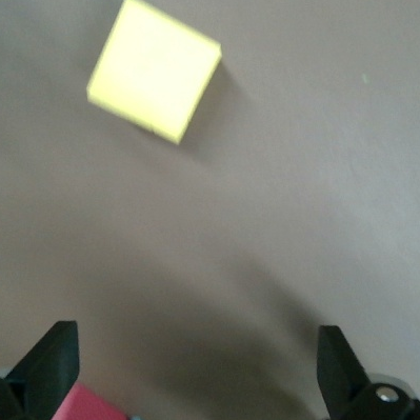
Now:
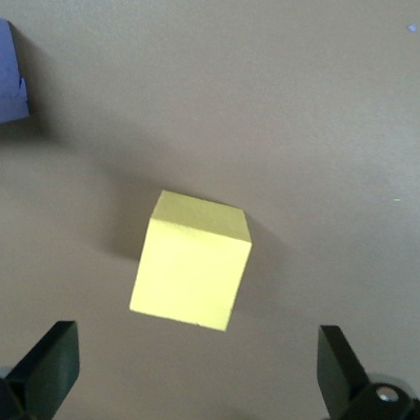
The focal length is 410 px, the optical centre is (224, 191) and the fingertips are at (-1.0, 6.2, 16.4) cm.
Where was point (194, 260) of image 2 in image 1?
[161, 53]
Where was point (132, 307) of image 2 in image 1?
[89, 95]
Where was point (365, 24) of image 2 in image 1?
out of view
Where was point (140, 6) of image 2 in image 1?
out of view
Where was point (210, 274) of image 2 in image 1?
[174, 73]
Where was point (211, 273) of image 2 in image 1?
[175, 72]
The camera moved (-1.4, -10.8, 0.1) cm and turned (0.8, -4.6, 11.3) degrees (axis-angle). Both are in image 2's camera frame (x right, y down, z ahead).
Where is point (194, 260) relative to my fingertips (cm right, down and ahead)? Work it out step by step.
In image 1: (161, 53)
Lens distortion: small
With the camera's turn undone = (161, 53) rotated by (-0.8, 4.6, -11.3) degrees = (170, 72)
Disparity in y = 72 - 260 = -188 px
Pixels from centre = 72 - 191 = -119 px
Depth = (focal length × move down - pixels from centre × move ahead) / disparity = (410 × (-10.8) - (-119) × 0.1) / (-188) = (-4428 - (-11.9)) / (-188) = -4416.1 / (-188) = 23.5 cm
Right of the camera = (x - centre x) × depth / focal length = (194 - 224) × 23.5 / 410 = -1.7 cm
Down from the camera = (y - centre y) × depth / focal length = (260 - 191) × 23.5 / 410 = 4.0 cm
Offset = (right, down, depth) - fingertips = (-1.7, 4.0, 23.5) - (-1.0, 6.2, 16.4) = (-0.7, -2.2, 7.1) cm
Between the fingers? no
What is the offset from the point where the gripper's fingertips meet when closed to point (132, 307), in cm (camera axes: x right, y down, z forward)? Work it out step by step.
In image 1: (89, 95)
Lens distortion: small
With the camera's turn undone = (89, 95) rotated by (-0.8, 4.6, -11.3) degrees = (110, 128)
Disparity in y = 128 - 307 = -179 px
Pixels from centre = 128 - 191 = -63 px
Depth = (focal length × move down - pixels from centre × move ahead) / disparity = (410 × (-10.8) - (-63) × 0.1) / (-179) = (-4428 - (-6.3)) / (-179) = -4421.7 / (-179) = 24.7 cm
Right of the camera = (x - centre x) × depth / focal length = (132 - 224) × 24.7 / 410 = -5.5 cm
Down from the camera = (y - centre y) × depth / focal length = (307 - 191) × 24.7 / 410 = 7.0 cm
Offset = (right, down, depth) - fingertips = (-5.5, 7.0, 24.7) - (-1.0, 6.2, 16.4) = (-4.5, 0.8, 8.3) cm
Between the fingers? no
